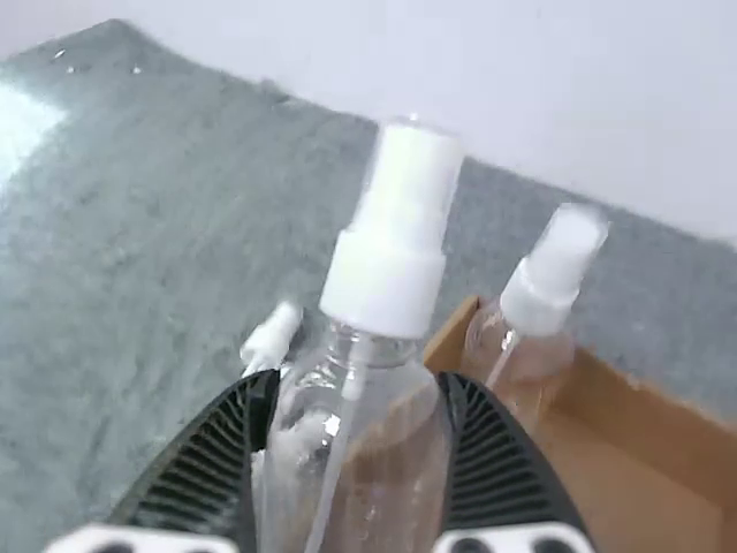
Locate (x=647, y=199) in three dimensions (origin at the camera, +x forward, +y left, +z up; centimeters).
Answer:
(42.5, -21.9, 6.3)

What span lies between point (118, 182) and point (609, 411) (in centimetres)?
40.6

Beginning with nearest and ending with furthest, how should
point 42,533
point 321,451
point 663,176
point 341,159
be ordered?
point 321,451 → point 42,533 → point 663,176 → point 341,159

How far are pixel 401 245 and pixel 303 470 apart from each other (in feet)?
0.18

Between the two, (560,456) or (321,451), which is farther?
(560,456)

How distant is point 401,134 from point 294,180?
352mm

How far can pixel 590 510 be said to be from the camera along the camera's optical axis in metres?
0.26

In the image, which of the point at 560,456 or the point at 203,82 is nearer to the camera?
the point at 560,456

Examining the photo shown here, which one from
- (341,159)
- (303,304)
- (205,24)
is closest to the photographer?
(303,304)

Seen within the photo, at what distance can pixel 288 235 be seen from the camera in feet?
1.30

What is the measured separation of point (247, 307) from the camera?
0.35 m

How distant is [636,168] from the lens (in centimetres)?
41.4

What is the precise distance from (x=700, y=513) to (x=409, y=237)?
0.26 meters

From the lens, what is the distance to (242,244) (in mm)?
388

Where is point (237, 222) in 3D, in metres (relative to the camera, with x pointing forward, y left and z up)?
(0.406, 0.110, 0.042)

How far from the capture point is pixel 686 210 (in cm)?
41.3

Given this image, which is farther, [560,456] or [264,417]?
[560,456]

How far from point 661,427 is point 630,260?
0.548 feet

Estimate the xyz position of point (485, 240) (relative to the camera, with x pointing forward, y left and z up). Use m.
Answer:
(0.404, -0.083, 0.029)

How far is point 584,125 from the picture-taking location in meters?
0.41

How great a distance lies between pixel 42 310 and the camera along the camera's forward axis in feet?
1.11

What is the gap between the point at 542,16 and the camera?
0.38m

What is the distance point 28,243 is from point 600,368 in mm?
395
